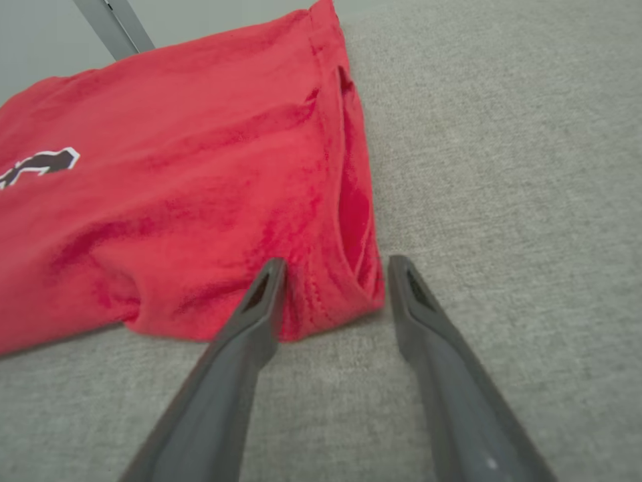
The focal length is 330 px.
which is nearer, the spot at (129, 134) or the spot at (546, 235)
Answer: The spot at (546, 235).
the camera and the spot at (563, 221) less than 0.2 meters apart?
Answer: Yep.
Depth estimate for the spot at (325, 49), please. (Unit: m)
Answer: ~0.180 meters.
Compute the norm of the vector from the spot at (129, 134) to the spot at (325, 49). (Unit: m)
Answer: ~0.115 meters.
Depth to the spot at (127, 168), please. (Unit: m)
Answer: ~0.159 meters.
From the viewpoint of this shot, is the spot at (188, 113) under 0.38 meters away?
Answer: Yep.
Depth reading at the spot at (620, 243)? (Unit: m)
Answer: ~0.091 meters.
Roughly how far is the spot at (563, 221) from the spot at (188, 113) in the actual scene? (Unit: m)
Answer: ~0.175 meters.
